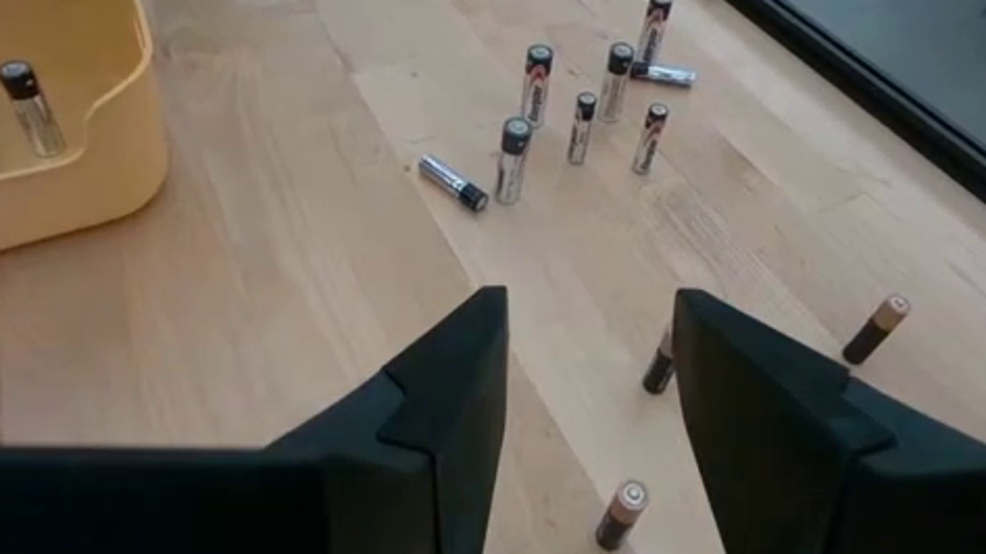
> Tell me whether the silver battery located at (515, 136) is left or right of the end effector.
left
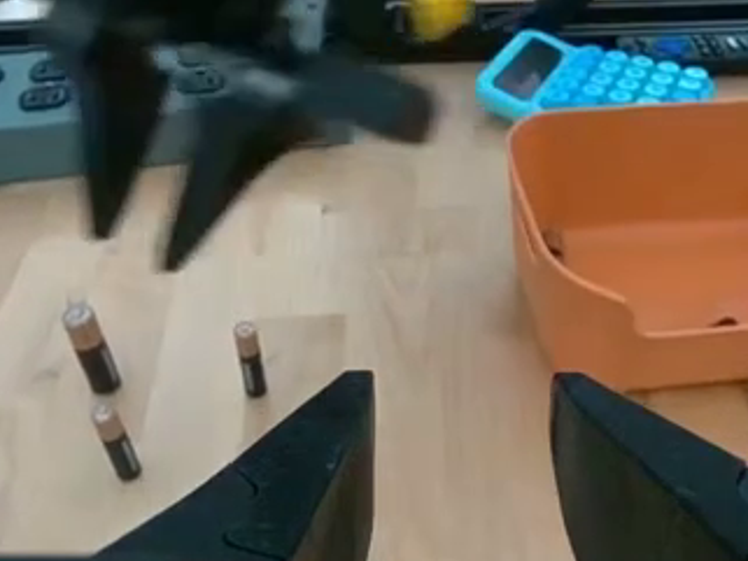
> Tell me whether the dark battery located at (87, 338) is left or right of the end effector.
left
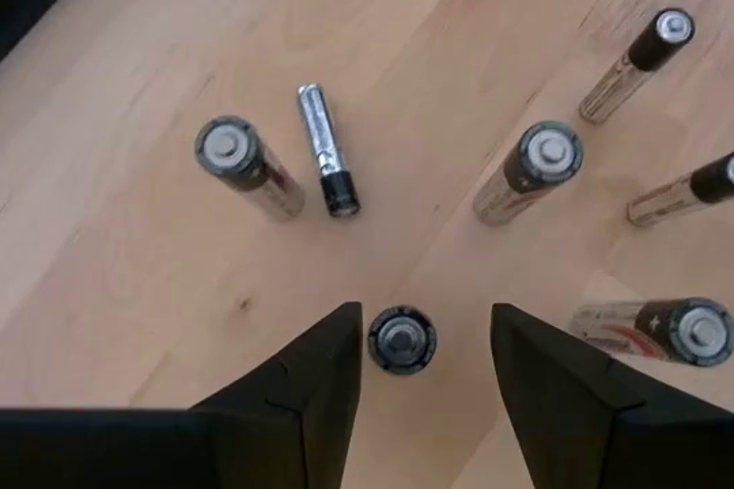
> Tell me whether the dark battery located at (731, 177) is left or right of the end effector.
right
